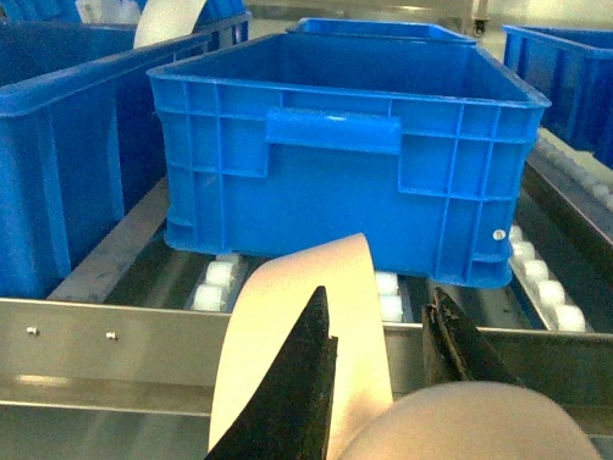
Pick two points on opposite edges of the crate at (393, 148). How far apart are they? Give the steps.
Real size ≈ 29.0 cm
Edges: (160, 119), (523, 165)
Apparent size = √((523 − 160)² + (165 − 119)²) = 366 px
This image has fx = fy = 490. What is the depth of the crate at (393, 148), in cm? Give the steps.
Distance = focal length × real size / apparent size = 490 × 29.0 / 366 = 38.8 cm
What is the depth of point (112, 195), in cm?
44.1
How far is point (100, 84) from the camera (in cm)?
39.7
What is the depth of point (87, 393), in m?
0.370
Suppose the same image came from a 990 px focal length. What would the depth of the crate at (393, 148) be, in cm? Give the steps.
Distance = focal length × real size / apparent size = 990 × 29.0 / 366 = 78.4 cm
